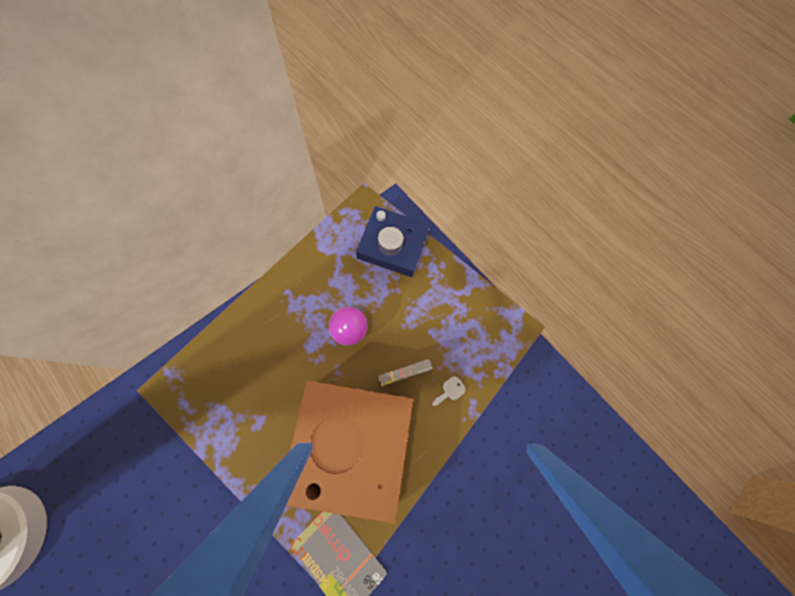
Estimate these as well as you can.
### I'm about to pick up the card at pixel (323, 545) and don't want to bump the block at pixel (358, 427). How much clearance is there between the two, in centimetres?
0.7 cm

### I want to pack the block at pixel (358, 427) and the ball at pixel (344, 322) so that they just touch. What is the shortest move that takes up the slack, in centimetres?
4.5 cm

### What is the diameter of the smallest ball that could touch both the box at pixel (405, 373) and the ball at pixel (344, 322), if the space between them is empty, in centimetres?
4.5 cm

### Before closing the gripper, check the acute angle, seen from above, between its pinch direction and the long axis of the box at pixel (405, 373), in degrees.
19 deg

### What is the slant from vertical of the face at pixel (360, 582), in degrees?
90 deg

